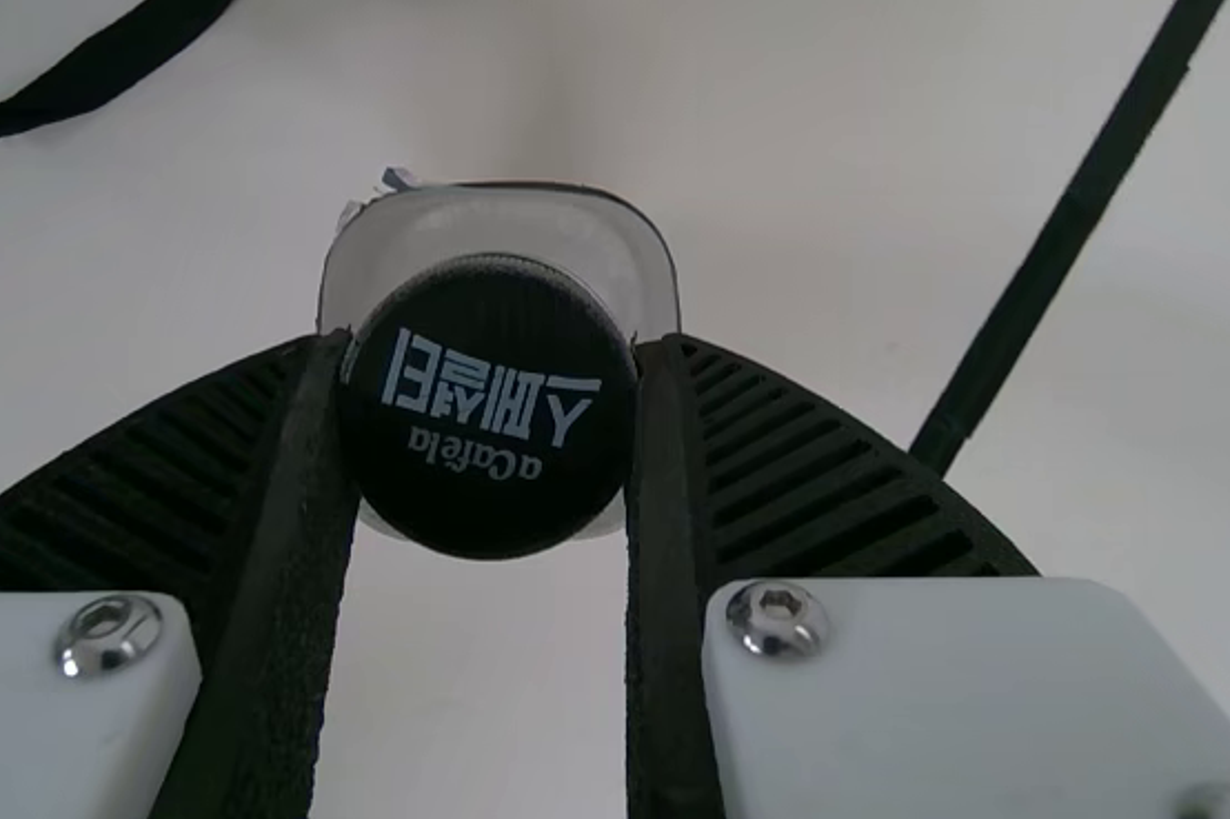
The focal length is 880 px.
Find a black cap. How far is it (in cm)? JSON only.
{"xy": [489, 389], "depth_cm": 10.7}
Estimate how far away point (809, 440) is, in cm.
9.4
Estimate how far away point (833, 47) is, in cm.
34.7
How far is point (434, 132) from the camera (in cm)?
33.7
